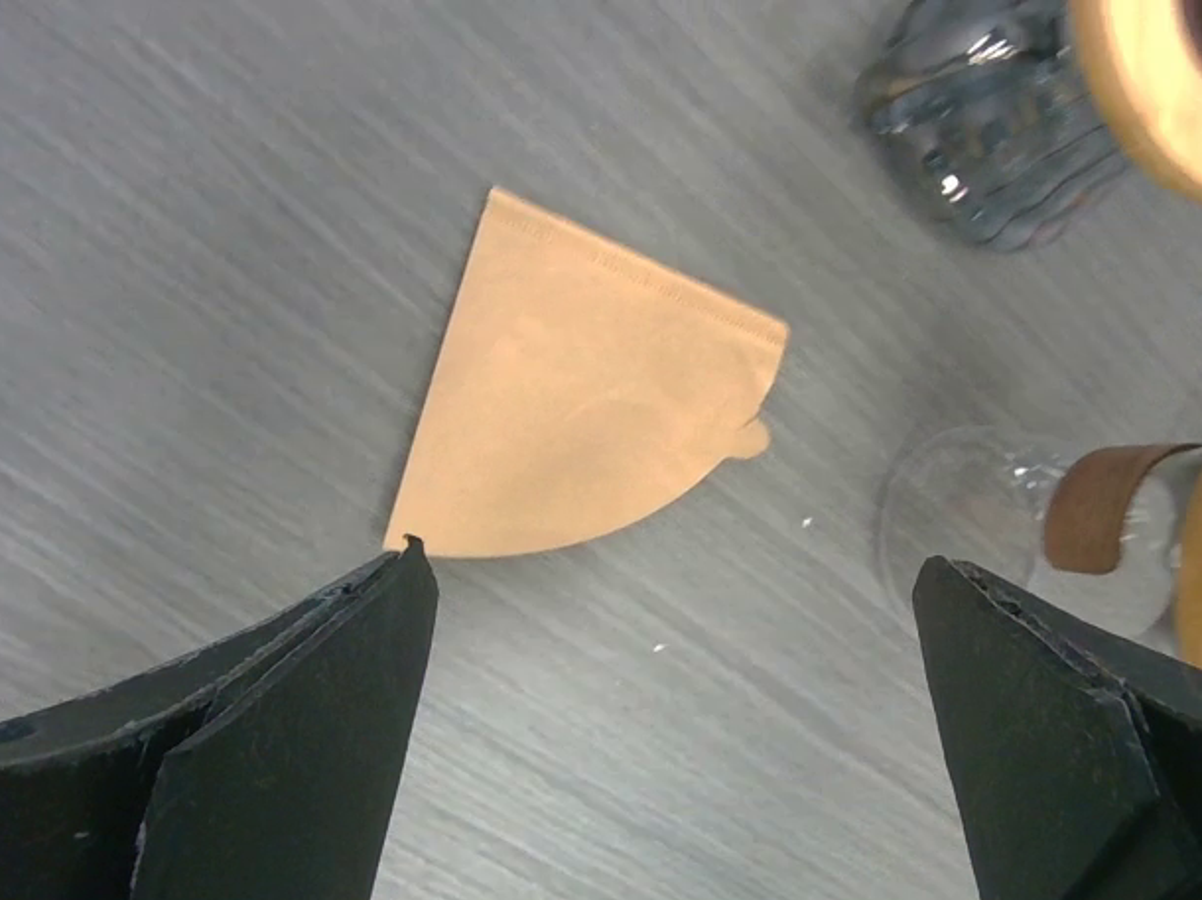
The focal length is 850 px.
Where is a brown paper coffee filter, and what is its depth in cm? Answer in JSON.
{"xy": [582, 394], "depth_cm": 27.5}
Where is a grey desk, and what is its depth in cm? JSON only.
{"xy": [119, 257], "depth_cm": 23.4}
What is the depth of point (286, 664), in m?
0.095
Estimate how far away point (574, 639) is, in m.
0.286
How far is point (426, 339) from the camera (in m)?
0.267
